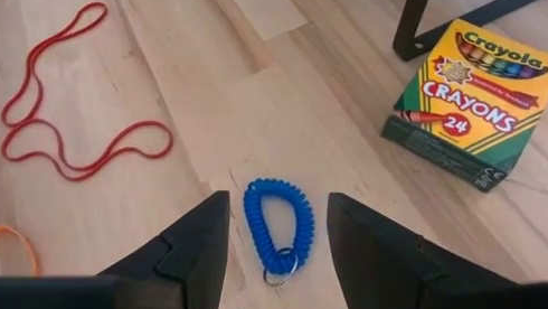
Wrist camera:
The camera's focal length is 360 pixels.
From the tips of the fingers, how far forward along the approach axis is the crayon box seen at (471, 103)? (Unit: cm)
11.5 cm.
Please state the horizontal and vertical adjustment that aligns the gripper's axis with the crayon box seen at (471, 103). (Unit: cm)
Right: 12.2 cm / up: 0.2 cm.
